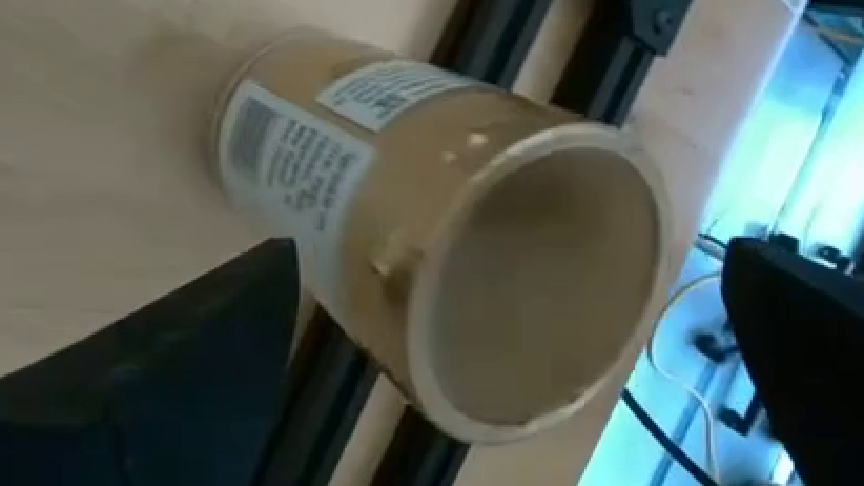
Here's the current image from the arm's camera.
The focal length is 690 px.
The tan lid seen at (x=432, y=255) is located 1.7 centimetres from the end effector's fingertips.
